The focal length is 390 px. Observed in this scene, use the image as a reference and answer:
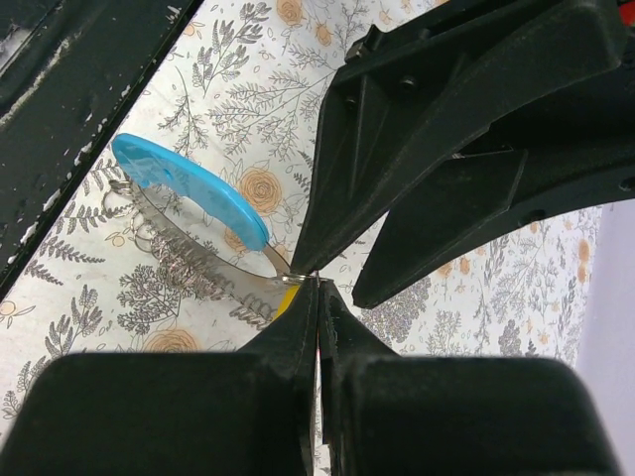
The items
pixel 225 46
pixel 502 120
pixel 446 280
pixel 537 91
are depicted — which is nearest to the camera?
pixel 537 91

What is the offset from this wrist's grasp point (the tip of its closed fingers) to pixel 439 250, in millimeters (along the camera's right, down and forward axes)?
(48, -15, 6)

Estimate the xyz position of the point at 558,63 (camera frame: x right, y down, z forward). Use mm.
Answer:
(60, -45, 97)

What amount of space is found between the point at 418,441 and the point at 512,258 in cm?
55.9

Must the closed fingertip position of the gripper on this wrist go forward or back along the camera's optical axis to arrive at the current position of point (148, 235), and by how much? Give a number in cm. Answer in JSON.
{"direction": "forward", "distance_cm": 12.8}

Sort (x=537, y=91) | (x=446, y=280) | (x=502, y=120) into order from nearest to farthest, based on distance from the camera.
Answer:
(x=537, y=91) → (x=502, y=120) → (x=446, y=280)

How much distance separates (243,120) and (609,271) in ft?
2.200

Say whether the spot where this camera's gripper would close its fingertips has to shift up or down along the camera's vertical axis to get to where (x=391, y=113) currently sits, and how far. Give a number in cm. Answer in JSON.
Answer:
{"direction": "up", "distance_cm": 6.7}

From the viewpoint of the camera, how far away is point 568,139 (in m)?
0.136

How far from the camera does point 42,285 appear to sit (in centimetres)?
24.1

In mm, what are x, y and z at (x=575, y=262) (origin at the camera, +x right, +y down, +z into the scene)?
(417, 33, 629)

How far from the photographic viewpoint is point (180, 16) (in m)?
0.298

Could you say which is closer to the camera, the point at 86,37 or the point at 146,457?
the point at 146,457

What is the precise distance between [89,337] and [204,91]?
0.653 feet

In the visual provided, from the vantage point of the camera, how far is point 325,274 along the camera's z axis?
358mm

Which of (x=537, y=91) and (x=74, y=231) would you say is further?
(x=74, y=231)

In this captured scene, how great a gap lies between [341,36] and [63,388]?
41.8 cm

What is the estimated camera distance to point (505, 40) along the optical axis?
0.324 feet

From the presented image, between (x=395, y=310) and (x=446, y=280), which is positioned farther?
(x=446, y=280)

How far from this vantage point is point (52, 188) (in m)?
0.246

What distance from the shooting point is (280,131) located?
341mm

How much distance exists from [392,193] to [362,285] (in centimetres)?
5.7

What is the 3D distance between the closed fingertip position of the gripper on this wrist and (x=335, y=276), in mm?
216

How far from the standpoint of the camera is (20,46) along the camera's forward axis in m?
0.240

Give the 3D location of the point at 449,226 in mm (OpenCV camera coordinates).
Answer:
(52, -6, 156)

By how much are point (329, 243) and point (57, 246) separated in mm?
201

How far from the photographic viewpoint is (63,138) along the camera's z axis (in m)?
0.251
